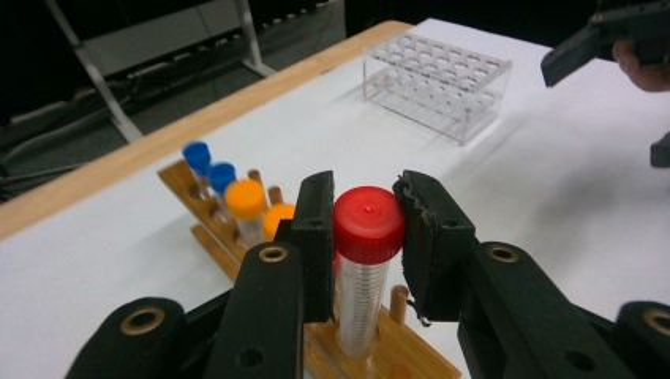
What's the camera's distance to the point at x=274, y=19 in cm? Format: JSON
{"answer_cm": 238.3}
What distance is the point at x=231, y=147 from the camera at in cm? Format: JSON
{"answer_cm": 42.2}
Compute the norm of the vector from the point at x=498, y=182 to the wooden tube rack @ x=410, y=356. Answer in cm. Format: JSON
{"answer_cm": 24.7}
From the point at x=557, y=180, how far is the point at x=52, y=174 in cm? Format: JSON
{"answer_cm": 175.3}
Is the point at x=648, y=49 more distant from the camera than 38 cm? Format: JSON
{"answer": false}
